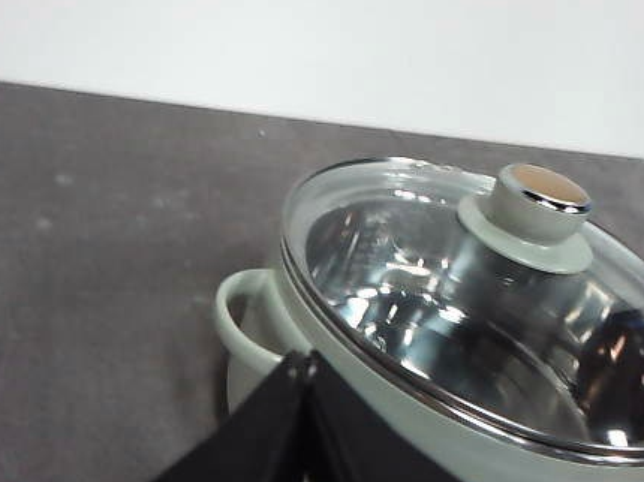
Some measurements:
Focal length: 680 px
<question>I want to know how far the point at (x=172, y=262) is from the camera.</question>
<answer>52.4cm.</answer>
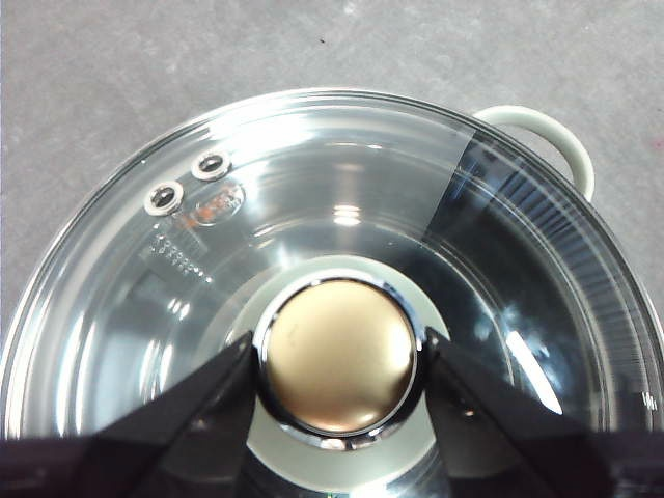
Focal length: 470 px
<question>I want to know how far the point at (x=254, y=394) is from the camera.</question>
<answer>11.6cm.</answer>
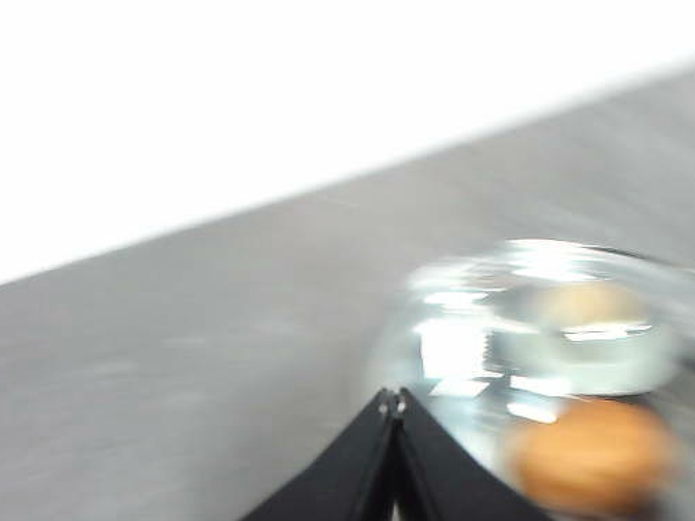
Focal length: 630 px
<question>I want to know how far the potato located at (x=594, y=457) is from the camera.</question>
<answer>35.0cm.</answer>
